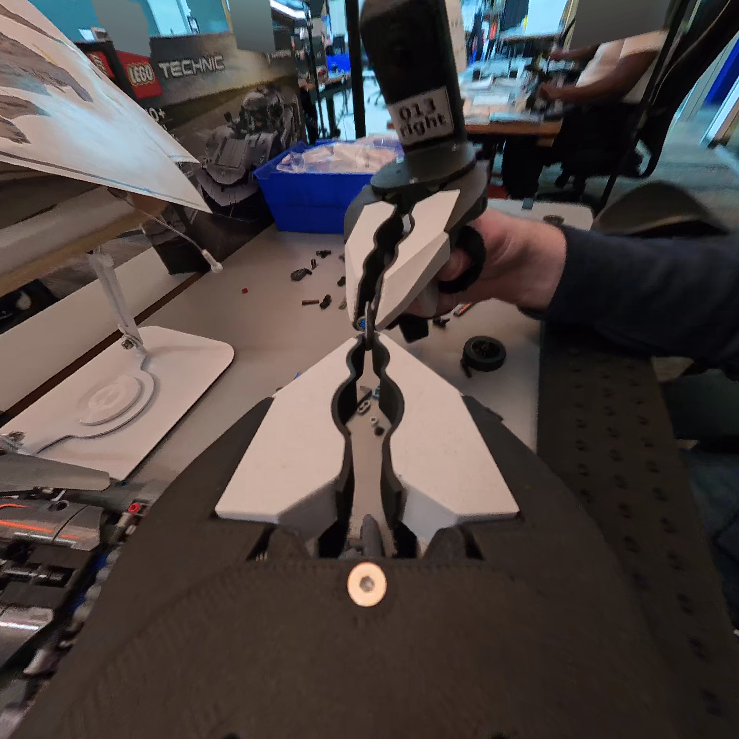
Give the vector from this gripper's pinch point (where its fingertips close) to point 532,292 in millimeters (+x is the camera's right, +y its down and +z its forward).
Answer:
(146, -54, 126)

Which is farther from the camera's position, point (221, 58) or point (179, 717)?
point (221, 58)

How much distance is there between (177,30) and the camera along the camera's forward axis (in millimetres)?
4930

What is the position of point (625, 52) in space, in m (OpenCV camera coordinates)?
(1.029, -1.275, 1.245)

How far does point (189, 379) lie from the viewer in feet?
1.120

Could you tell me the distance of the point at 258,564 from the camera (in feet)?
0.169

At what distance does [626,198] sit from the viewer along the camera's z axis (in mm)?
385

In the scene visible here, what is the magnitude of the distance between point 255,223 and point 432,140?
1.509ft

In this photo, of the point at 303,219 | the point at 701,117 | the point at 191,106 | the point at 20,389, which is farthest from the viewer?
the point at 701,117

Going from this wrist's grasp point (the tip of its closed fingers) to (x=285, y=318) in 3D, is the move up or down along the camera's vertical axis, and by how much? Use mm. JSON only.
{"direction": "up", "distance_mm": 53}

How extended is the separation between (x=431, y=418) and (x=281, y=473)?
0.137 ft

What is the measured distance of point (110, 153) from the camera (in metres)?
0.238

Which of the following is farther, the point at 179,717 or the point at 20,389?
the point at 20,389

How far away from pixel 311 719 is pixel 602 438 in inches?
11.16

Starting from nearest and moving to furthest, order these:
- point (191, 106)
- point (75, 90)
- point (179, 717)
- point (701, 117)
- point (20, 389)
1. point (179, 717)
2. point (75, 90)
3. point (20, 389)
4. point (191, 106)
5. point (701, 117)

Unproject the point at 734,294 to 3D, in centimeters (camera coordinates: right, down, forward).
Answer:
(29.8, -6.1, 25.3)

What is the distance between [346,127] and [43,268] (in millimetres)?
4052

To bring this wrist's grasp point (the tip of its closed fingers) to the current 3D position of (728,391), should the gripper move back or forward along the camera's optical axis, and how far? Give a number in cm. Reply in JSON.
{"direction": "forward", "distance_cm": 22.3}

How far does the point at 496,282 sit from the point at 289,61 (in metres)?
0.634

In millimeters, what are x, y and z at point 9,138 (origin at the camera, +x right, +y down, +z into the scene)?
(-204, -131, 176)

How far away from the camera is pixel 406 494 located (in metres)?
0.068

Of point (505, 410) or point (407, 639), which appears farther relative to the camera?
point (505, 410)

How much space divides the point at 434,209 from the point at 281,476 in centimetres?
17.1

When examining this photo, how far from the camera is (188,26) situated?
4.931 metres

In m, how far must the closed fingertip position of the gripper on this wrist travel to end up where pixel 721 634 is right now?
0.245

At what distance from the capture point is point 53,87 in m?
0.238

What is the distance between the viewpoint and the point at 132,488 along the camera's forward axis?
0.693 ft
